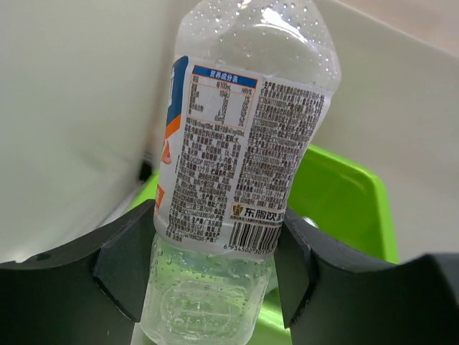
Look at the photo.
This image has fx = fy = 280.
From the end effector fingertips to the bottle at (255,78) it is 7 cm.
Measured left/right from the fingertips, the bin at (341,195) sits 20 cm to the right.
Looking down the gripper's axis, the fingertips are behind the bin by 19 cm.
